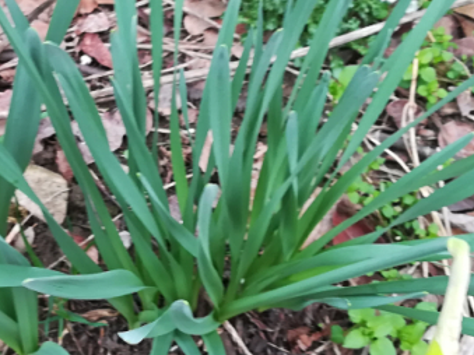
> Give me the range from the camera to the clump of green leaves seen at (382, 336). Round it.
about 17 inches
